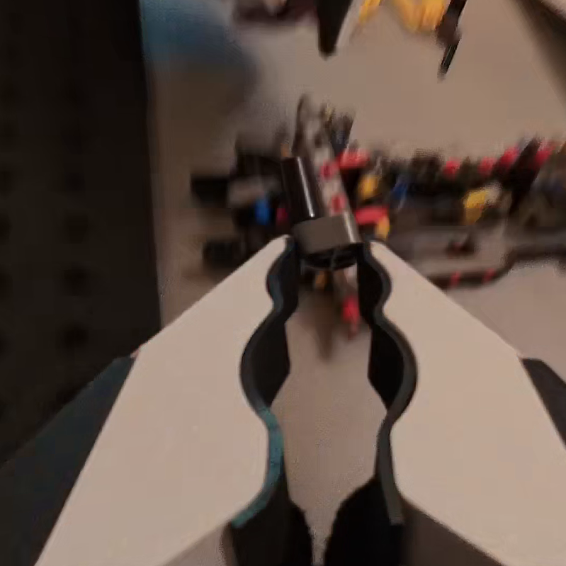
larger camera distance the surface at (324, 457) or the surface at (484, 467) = The surface at (324, 457)
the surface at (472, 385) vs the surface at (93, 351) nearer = The surface at (472, 385)
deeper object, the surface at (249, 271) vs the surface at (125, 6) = The surface at (125, 6)
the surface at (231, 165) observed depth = 10 inches
